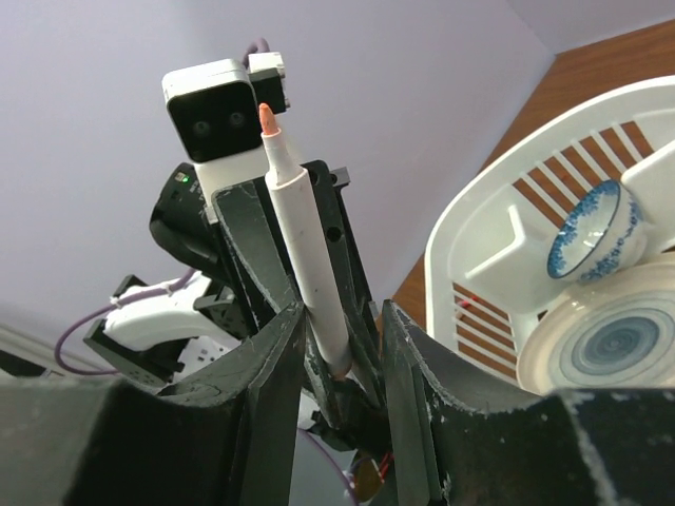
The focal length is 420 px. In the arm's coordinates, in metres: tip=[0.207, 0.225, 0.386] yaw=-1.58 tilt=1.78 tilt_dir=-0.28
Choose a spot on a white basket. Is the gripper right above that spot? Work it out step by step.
White basket: at (490, 290)
Where the gripper would land: (341, 309)
Offset right in the image ≈ -0.048 m (measured parallel to the ground, though from here the point appears right of the landing spot)
Offset up in the image ≈ 0.319 m
Image right, in the arm's axes = (cos(yaw), sin(yaw)) = (cos(-1.58), sin(-1.58)) = (-0.009, -1.000)
Image up, in the arm's axes = (-sin(yaw), cos(yaw)) = (1.000, -0.009)
Move = offset right · image right + offset up · image up = -0.048 · (-0.009, -1.000) + 0.319 · (1.000, -0.009) = (0.319, 0.045) m
Target = tip + move = (0.207, 0.225) + (0.319, 0.045) = (0.526, 0.270) m
Distance to move = √(0.319² + 0.045²) = 0.322 m
Lined up (within 0.02 m)? 0.322 ≥ 0.02, so no
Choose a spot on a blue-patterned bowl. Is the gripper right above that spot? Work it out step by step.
Blue-patterned bowl: at (601, 239)
Where the gripper would land: (341, 309)
Offset right in the image ≈ 0.082 m
Offset up in the image ≈ 0.222 m
Image right, in the arm's axes = (cos(yaw), sin(yaw)) = (cos(-1.58), sin(-1.58)) = (-0.009, -1.000)
Image up, in the arm's axes = (-sin(yaw), cos(yaw)) = (1.000, -0.009)
Move = offset right · image right + offset up · image up = 0.082 · (-0.009, -1.000) + 0.222 · (1.000, -0.009) = (0.221, -0.084) m
Target = tip + move = (0.207, 0.225) + (0.221, -0.084) = (0.428, 0.141) m
Distance to move = √(0.221² + (-0.084)²) = 0.236 m
Lined up (within 0.02 m)? 0.236 ≥ 0.02, so no
